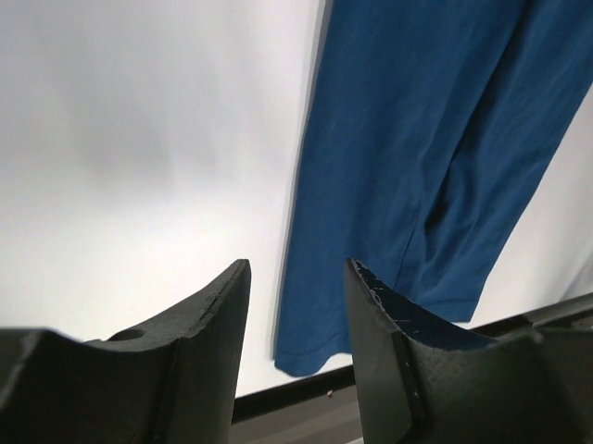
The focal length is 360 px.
(1) Looking at this photo, would you say the surface at (21, 297) is nearer to the camera than the surface at (242, 376)? Return a boolean.
Solution: True
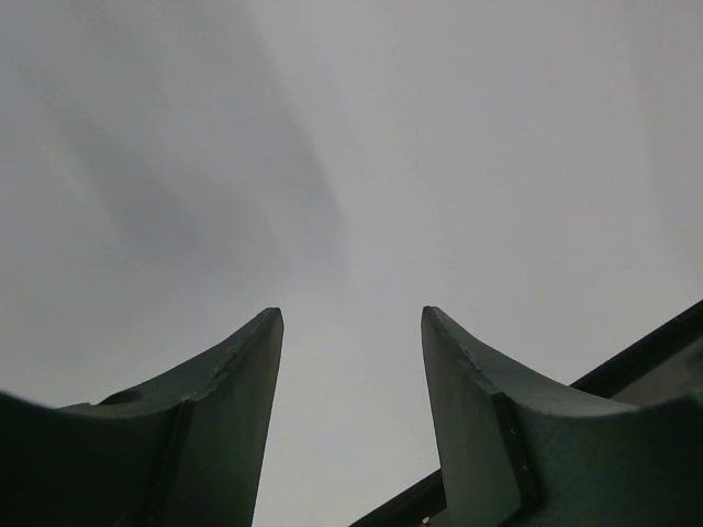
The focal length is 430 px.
(2) Looking at this photo, would you say the surface at (517, 336) is nearer to the camera than the surface at (353, 270)? Return a boolean.
Solution: False
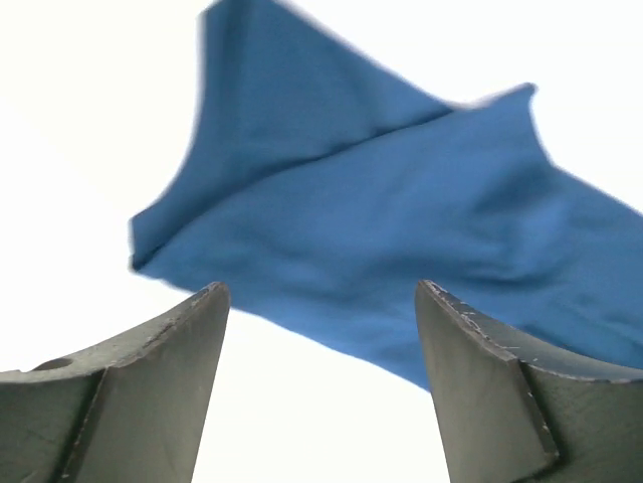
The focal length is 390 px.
(3) Looking at this photo, would you say the surface at (172, 152) is nearer to the camera than the surface at (546, 358)? Return a boolean.
Solution: False
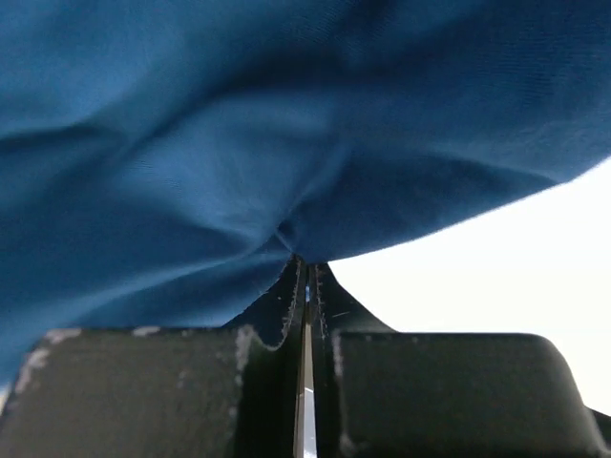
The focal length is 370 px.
(4) Looking at this photo, would you say the surface at (398, 262) is nearer to the camera than the surface at (532, 240)? Return a boolean.
Solution: False
